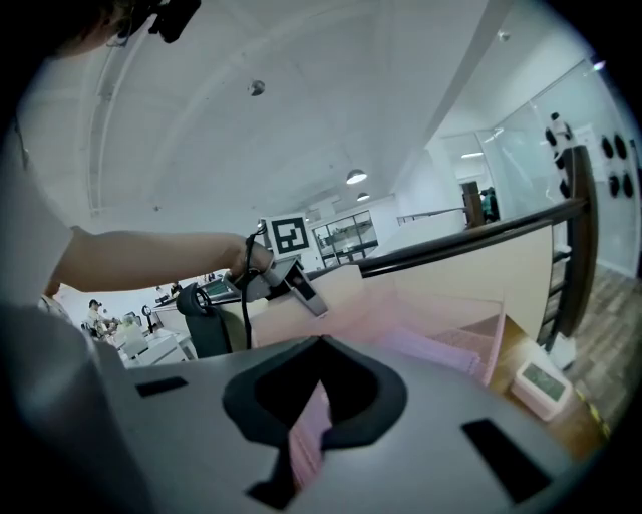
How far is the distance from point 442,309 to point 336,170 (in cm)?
570.1

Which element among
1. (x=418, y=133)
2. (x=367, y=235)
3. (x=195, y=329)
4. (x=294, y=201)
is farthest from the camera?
(x=367, y=235)

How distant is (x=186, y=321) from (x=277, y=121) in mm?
3532

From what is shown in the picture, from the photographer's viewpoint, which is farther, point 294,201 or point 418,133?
point 294,201

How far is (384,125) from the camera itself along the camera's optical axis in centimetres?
286.9

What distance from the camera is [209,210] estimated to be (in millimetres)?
4396

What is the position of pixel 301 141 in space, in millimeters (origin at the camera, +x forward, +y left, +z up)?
(3107, 504, 2899)

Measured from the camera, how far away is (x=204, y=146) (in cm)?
211.0

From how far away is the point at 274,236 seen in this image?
0.222m

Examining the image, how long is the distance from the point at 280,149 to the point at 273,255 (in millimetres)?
4140

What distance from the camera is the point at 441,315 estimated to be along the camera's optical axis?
15.29 inches

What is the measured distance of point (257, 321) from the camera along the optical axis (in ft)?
0.758

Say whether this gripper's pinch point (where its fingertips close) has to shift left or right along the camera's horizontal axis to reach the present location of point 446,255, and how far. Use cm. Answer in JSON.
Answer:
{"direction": "right", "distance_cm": 35.8}

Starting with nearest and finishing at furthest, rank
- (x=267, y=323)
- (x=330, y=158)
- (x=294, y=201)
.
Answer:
(x=267, y=323)
(x=330, y=158)
(x=294, y=201)

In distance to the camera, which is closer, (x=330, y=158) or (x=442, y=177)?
(x=442, y=177)

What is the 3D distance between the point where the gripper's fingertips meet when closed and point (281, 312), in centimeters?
15.5

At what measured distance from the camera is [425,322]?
0.408m

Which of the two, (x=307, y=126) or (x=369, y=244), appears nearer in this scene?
(x=307, y=126)

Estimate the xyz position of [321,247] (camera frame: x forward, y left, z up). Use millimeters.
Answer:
(7931, 34, 659)

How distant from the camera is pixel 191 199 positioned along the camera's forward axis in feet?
11.231

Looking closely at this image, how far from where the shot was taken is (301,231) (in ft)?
0.785

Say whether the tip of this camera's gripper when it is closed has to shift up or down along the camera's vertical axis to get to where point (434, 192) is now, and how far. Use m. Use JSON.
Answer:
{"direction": "up", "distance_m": 1.535}

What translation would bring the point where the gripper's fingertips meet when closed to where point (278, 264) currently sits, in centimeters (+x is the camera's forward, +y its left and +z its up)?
(11.8, 6.0, 4.6)

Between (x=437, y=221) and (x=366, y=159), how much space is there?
14.073 feet

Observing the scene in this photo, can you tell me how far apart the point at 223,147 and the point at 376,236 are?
22.563 feet

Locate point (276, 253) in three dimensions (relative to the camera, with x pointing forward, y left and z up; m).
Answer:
(0.220, 0.068, 0.010)

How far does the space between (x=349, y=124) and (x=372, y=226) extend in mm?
4941
